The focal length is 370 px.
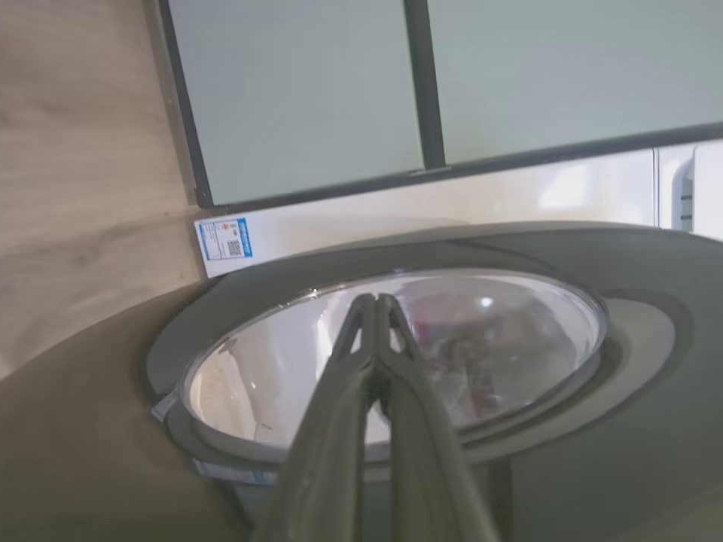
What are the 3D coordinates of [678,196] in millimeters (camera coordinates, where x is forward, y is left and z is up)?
(348, -325, 77)

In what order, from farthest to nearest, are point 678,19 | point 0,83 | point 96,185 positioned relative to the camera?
point 96,185 > point 0,83 > point 678,19

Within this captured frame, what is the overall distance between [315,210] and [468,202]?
22.2 centimetres

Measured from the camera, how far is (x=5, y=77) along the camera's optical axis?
458mm

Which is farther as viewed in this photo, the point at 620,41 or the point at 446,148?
the point at 446,148

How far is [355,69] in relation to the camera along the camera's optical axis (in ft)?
1.570

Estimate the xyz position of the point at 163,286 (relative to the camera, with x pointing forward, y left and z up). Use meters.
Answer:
(0.662, 0.343, -0.027)

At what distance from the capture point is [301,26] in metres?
0.497

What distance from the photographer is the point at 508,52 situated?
389 mm

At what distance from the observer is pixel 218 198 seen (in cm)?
63.2

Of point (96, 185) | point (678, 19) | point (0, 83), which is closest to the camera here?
point (678, 19)

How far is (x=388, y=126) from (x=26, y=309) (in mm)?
520

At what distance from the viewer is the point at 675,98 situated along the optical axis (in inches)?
12.82

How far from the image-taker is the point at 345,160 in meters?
0.515

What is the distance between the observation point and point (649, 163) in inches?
13.81

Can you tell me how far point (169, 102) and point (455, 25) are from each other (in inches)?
20.86

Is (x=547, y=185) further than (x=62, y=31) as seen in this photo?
No

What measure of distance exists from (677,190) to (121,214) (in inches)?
29.41

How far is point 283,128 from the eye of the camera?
54.6cm

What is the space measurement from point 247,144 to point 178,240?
9.32 inches

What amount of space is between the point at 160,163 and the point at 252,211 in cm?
21.5

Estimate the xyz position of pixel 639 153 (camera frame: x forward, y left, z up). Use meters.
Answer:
(0.352, -0.285, 0.120)
